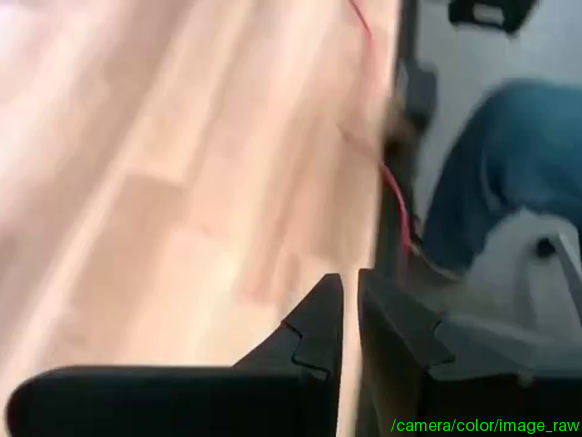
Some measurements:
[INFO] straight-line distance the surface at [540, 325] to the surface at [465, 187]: 64.2 centimeters
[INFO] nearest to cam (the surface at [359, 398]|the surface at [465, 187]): The surface at [359, 398]
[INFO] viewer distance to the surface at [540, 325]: 99.5 centimeters
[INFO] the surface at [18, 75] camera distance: 32.9 centimeters
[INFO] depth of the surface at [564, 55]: 141.1 centimeters
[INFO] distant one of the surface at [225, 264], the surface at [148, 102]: The surface at [148, 102]
